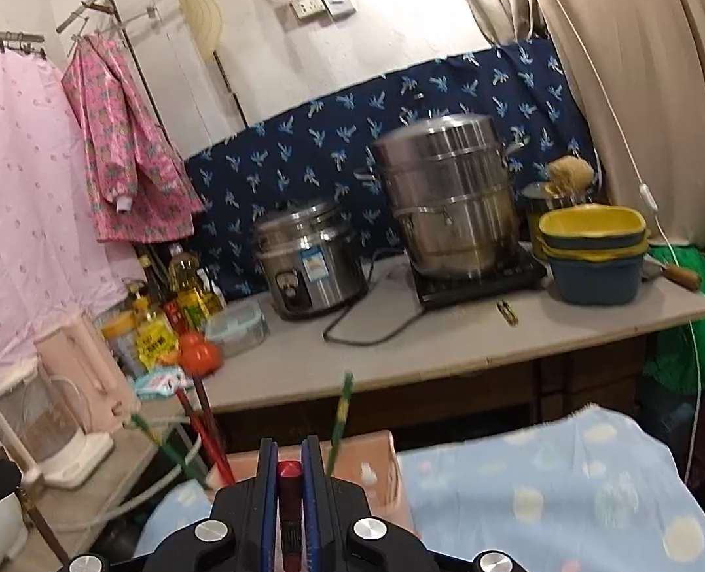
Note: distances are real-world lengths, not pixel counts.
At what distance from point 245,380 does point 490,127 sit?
717 mm

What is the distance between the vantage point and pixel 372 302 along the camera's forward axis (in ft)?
3.222

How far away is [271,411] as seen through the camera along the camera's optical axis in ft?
2.840

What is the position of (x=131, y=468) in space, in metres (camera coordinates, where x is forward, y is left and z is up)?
(0.536, 0.353, -0.289)

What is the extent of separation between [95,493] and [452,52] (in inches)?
55.08

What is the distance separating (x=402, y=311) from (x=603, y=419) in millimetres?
506

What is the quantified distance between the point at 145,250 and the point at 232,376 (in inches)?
23.50

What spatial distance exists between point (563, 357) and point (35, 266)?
125.6 cm

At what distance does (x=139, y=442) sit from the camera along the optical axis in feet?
1.981

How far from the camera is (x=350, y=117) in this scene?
1066mm

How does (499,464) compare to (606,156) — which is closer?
(499,464)

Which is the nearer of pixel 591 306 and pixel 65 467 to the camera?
pixel 65 467

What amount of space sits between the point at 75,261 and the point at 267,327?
23.85 inches

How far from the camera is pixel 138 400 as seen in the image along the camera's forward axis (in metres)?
0.741

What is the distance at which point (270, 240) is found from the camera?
0.945 metres

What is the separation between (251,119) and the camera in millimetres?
1201

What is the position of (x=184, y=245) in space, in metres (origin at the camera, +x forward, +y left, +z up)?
(1.298, 0.562, 0.151)

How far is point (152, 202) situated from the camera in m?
1.129

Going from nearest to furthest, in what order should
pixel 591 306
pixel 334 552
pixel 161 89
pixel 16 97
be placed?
1. pixel 334 552
2. pixel 591 306
3. pixel 16 97
4. pixel 161 89

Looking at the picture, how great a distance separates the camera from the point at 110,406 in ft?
2.177

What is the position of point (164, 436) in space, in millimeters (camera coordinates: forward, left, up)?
(626, 330, -261)

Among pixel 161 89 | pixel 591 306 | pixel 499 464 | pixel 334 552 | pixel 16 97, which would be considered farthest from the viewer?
pixel 161 89
